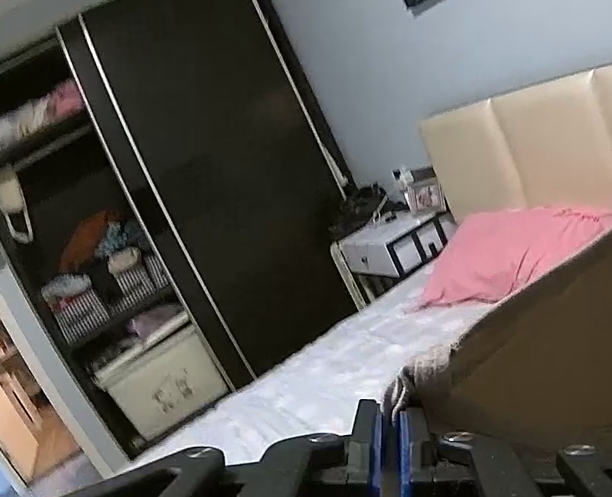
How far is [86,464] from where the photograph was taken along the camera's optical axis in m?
3.19

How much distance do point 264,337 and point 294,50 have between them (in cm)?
153.4

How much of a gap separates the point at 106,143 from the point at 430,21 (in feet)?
5.21

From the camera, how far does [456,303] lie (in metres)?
1.70

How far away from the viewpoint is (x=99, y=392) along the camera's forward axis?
2.65 m

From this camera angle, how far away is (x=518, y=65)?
66.46 inches

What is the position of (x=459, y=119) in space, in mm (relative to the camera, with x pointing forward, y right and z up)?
(1962, 555, 479)

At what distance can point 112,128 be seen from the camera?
2.57 m

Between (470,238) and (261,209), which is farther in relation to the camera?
(261,209)

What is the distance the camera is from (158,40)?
2629 millimetres

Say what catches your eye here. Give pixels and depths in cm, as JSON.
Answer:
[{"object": "bed", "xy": [315, 369], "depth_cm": 173.2}, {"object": "small nightstand", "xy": [391, 252], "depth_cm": 225.4}, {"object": "pink pillow", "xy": [509, 252], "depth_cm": 154.2}, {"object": "padded cream headboard", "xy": [578, 131], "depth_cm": 150.6}, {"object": "dark sliding wardrobe", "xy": [152, 198], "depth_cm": 263.9}]

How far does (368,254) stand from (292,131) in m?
0.87

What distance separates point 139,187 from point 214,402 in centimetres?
114.2

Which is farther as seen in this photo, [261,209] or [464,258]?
[261,209]

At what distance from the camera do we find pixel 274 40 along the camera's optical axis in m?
2.87

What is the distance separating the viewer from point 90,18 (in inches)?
98.21

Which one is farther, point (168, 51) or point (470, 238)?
point (168, 51)

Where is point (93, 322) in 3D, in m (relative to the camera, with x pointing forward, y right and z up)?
(2.668, -1.084, -0.356)
